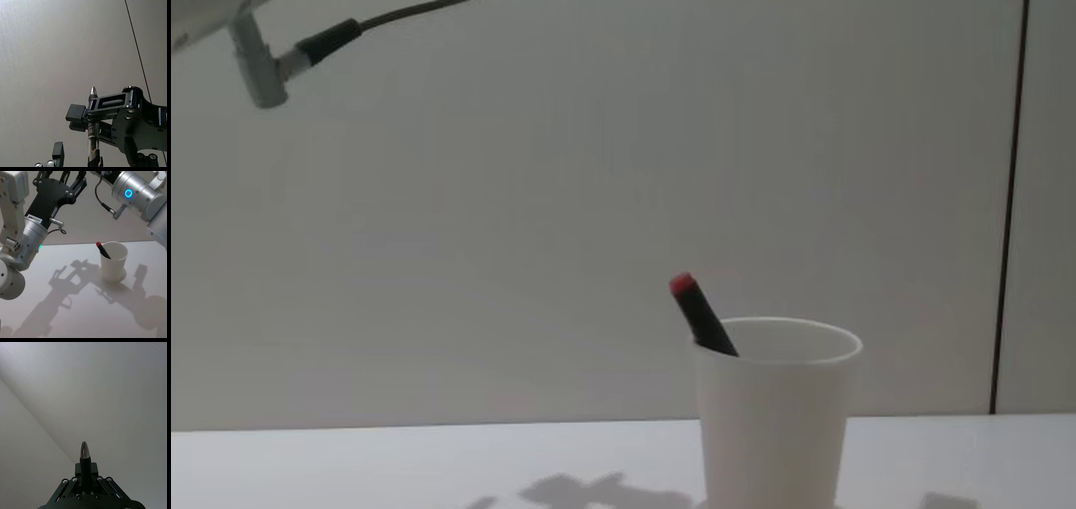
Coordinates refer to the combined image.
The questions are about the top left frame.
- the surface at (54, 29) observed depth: 429 mm
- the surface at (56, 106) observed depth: 389 mm
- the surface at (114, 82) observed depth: 471 mm
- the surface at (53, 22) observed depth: 433 mm
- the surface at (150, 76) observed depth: 534 mm
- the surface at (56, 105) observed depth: 389 mm
